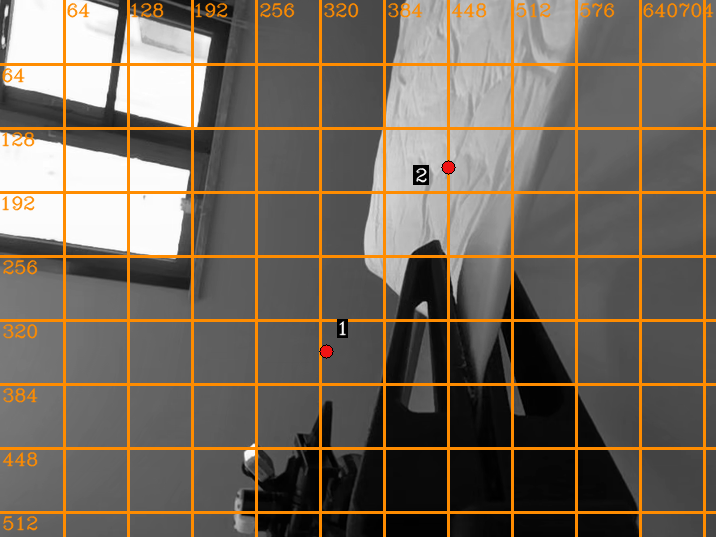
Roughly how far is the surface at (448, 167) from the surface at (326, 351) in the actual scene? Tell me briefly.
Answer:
Looks like 1.6 m.
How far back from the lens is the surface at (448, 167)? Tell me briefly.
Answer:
1.0 m, roughly.
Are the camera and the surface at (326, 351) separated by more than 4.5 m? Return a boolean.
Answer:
false
